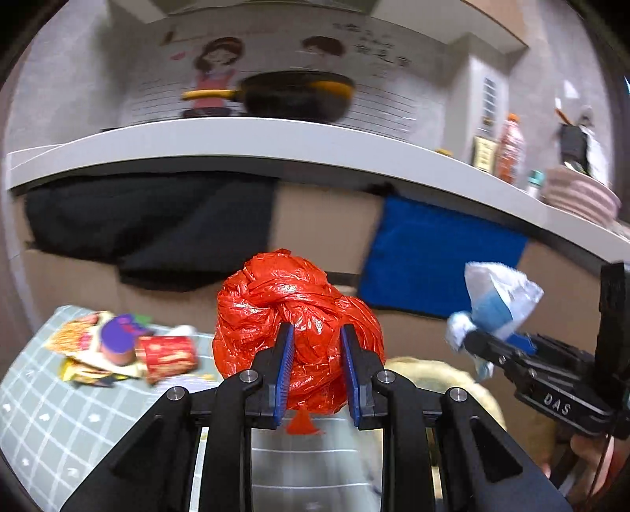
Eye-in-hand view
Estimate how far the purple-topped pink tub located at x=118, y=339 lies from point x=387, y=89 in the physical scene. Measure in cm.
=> 107.6
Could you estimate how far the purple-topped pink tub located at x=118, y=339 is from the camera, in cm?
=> 25.2
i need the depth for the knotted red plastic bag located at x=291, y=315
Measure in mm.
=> 123
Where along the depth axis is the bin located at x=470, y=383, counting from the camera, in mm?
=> 324
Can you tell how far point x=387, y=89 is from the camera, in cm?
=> 72.5
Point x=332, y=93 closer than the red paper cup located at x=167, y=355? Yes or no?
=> no
